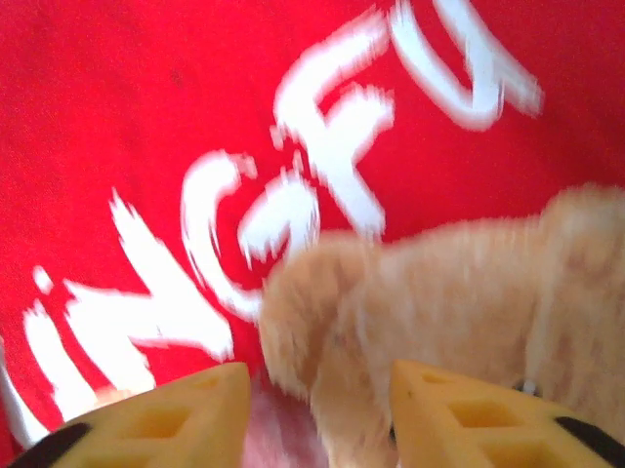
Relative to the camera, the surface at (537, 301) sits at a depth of 117 mm.
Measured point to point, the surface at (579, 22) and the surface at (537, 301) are 93 mm apart.
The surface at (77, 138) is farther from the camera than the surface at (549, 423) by 60 mm.
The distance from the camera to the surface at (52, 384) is 115 mm.
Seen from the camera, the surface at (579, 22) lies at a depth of 125 mm.
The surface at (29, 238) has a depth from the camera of 118 mm.
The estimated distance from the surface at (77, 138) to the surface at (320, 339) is 100 mm.
